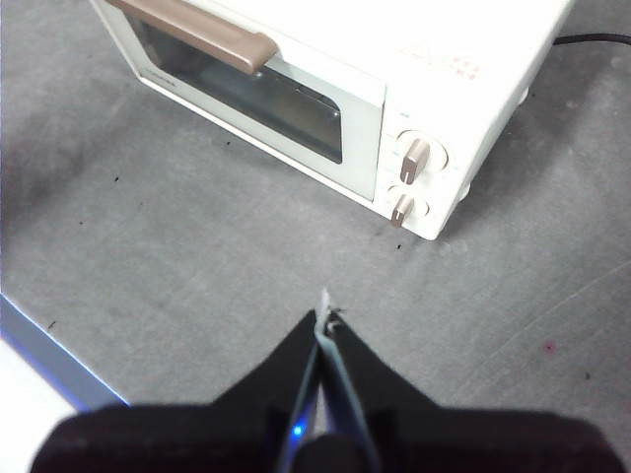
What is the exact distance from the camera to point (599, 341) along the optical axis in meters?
0.390

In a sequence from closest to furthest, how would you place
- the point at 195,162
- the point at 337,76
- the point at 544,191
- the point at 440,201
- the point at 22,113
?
the point at 337,76 < the point at 440,201 < the point at 544,191 < the point at 195,162 < the point at 22,113

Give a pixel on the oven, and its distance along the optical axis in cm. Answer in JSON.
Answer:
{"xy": [463, 59], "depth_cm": 25.3}

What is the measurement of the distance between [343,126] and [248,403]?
27.7cm

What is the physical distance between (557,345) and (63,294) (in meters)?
0.455

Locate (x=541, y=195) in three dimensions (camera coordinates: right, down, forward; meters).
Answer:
(0.217, -0.039, 0.445)

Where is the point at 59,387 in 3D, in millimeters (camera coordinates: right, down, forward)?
(-233, 135, 394)

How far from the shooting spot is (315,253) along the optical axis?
43.2 cm

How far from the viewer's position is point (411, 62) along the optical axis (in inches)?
10.05

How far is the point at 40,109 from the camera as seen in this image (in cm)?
50.9

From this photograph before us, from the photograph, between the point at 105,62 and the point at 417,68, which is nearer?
the point at 417,68

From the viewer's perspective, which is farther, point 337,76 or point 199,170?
point 199,170

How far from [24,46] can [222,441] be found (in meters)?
0.661

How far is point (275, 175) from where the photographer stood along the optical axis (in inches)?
18.36

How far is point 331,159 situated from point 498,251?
18.4 centimetres

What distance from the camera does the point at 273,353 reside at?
10.0 cm

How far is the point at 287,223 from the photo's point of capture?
1.461 feet

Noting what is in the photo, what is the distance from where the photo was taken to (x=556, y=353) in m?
0.388
